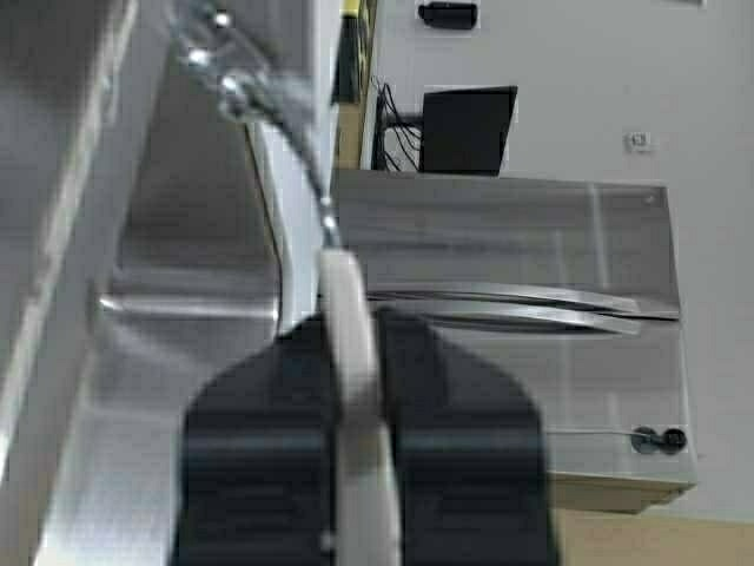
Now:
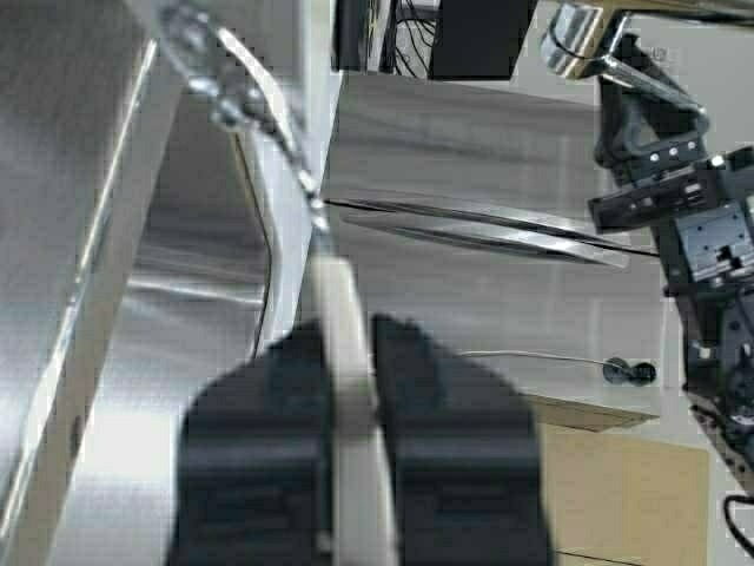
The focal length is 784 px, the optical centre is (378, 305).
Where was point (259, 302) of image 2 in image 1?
[270, 321]
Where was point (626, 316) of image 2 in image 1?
[645, 384]
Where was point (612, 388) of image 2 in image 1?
[641, 458]
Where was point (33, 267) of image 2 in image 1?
[32, 132]
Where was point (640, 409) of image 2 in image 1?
[675, 478]
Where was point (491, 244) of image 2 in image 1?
[501, 324]
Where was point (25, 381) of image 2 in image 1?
[23, 240]
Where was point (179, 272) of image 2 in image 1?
[187, 296]
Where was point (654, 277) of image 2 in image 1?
[671, 343]
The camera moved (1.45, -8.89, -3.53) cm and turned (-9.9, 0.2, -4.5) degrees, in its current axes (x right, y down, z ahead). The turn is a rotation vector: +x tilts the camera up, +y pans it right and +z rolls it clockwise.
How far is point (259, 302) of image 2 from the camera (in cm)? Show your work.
In image 1: (270, 321)
Lens distortion: small
Corrected for the turn = (270, 321) rotated by (9.9, -0.2, 4.5) degrees = (270, 176)
Parallax in y = 176 − 302 = -126 px
Pixels from centre = 176 − 305 = -129 px
Depth = (focal length × move down − pixels from centre × move ahead) ÷ parallax = (784 × (-8.89) − (-129) × (-3.53)) ÷ (-126) = (-6969.76 − 455.37) ÷ (-126) = -7425.13 ÷ (-126) = 58.9 cm
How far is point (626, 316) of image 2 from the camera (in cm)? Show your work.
In image 1: (645, 384)
Lens distortion: small
Corrected for the turn = (645, 384) rotated by (9.9, -0.2, 4.5) degrees = (639, 269)
Parallax in y = 269 − 316 = -47 px
Pixels from centre = 269 − 305 = -36 px
Depth = (focal length × move down − pixels from centre × move ahead) ÷ parallax = (784 × (-8.89) − (-36) × (-3.53)) ÷ (-47) = (-6969.76 − 127.08) ÷ (-47) = -7096.84 ÷ (-47) = 151.0 cm
